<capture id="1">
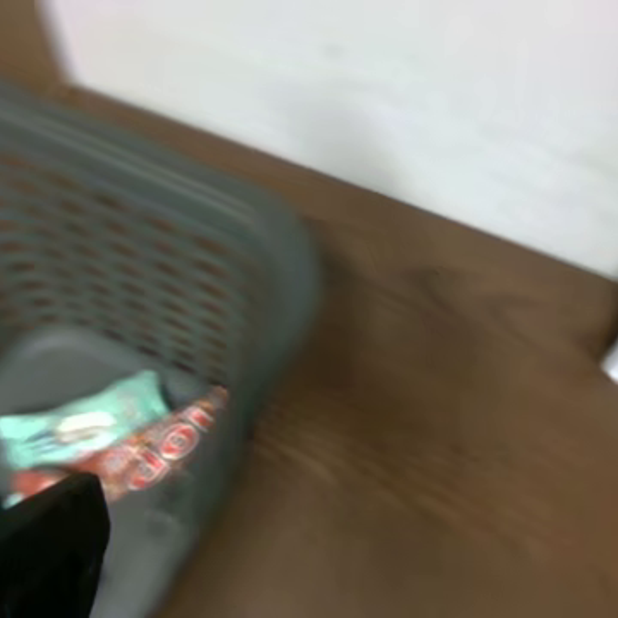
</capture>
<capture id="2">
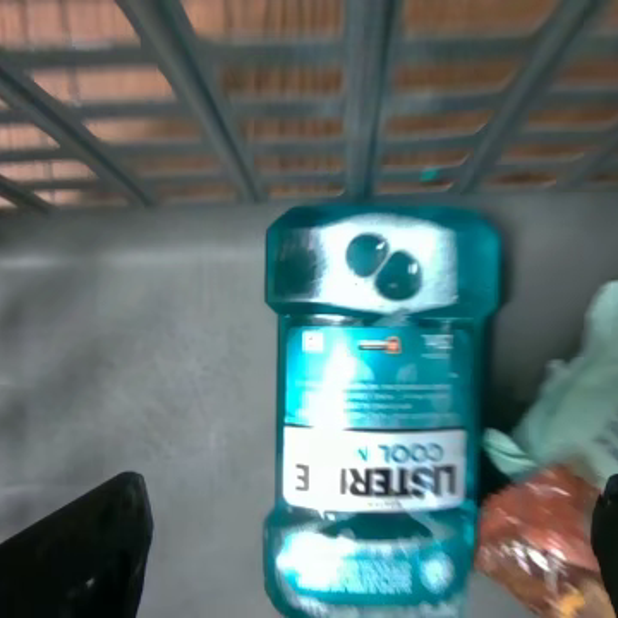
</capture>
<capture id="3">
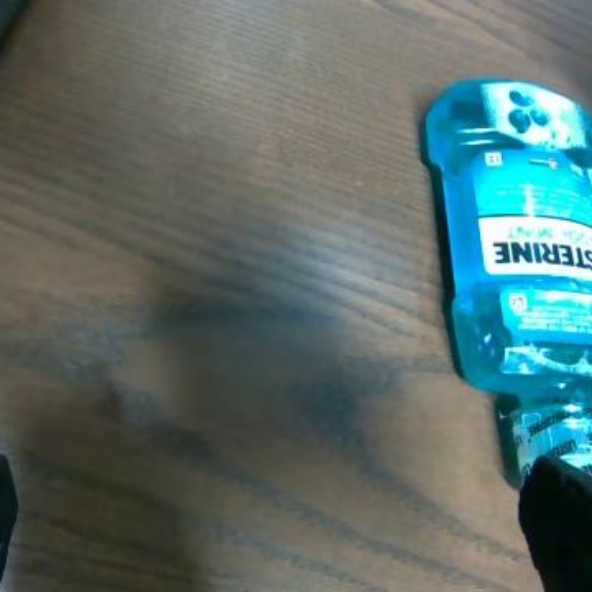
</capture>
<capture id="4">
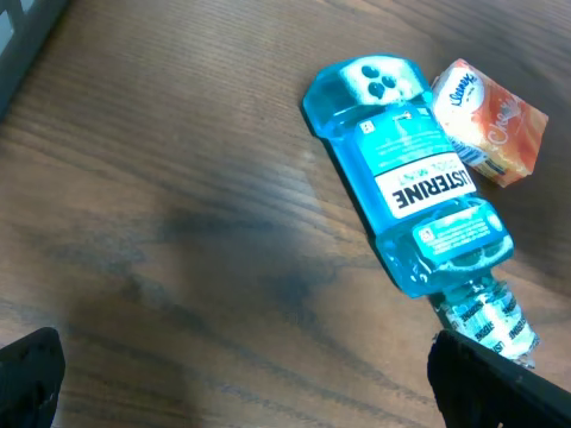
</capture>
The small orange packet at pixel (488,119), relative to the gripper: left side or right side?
That's right.

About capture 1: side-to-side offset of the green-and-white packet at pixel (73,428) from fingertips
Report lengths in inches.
Should be 9.4 inches left.

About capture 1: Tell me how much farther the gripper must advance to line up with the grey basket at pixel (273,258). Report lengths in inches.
8.6 inches or so.

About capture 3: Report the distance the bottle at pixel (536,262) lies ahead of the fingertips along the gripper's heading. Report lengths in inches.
4.5 inches in the pointing direction.

